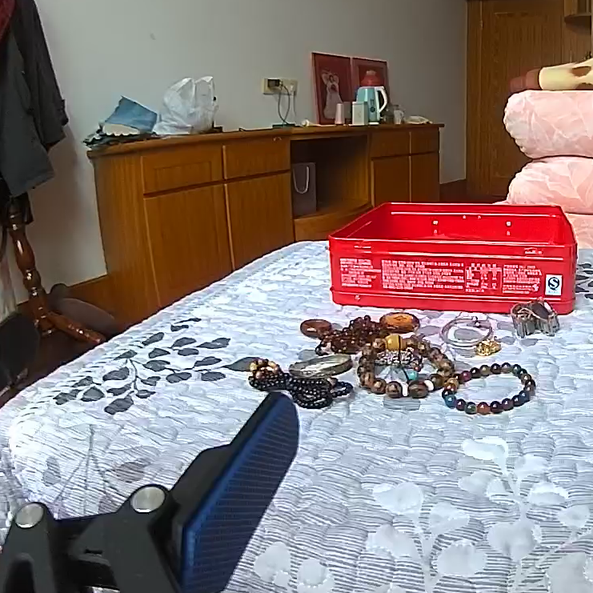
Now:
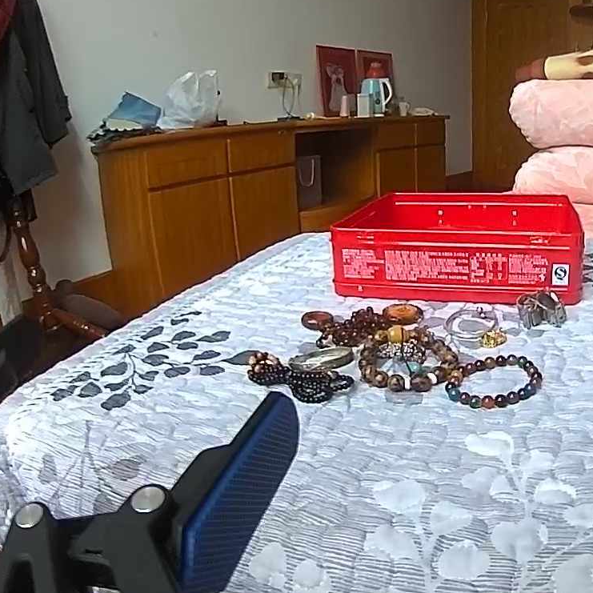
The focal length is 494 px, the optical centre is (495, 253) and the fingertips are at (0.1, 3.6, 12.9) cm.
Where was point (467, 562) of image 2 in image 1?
[465, 561]
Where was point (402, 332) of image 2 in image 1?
[399, 340]
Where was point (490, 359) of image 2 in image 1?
[484, 367]
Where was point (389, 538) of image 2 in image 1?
[389, 537]
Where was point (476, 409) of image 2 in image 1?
[472, 415]
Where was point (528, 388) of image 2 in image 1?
[522, 395]
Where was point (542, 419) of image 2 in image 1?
[536, 425]
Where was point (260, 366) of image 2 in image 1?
[261, 372]
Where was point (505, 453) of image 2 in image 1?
[500, 457]
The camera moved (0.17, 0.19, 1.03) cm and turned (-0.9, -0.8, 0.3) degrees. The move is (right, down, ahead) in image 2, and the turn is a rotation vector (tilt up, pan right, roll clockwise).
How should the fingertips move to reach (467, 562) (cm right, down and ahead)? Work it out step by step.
In image 1: (465, 561)
Lens distortion: large, but it mostly cancels out here
Corrected for the turn = (465, 561) rotated by (0.9, 0.8, -0.3) degrees = (474, 550)
Disparity in y = 550 - 562 = -12 px
Pixels from centre = 550 - 253 = 297 px
Depth = (focal length * move down - pixels from centre * move ahead) / disparity = (494 * 0.19 - 297 * 1.03) / (-12) = (93.86 - 305.91) / (-12) = -212.05 / (-12) = 17.7 cm
Right of the camera: about -1.1 cm
Down from the camera: about 13.0 cm
From the fingertips = (right, down, depth) - fingertips = (-1.1, 13.0, 17.7) - (0.1, 3.6, 12.9) = (-1.2, 9.4, 4.8) cm
Would the fingertips close on that exact spot? no
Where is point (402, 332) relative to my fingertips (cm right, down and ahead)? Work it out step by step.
In image 1: (399, 340)
Lens distortion: small
Corrected for the turn = (399, 340) rotated by (0.9, 0.8, -0.3) degrees = (407, 332)
Disparity in x = 407 - 402 = 5 px, too small to triangulate
Depth: about 36.7 cm
Right of the camera: about -7.1 cm
Down from the camera: about 6.0 cm
From the fingertips = (right, down, depth) - fingertips = (-7.1, 6.0, 36.7) - (0.1, 3.6, 12.9) = (-7.2, 2.4, 23.8) cm
Would the fingertips close on that exact spot? no
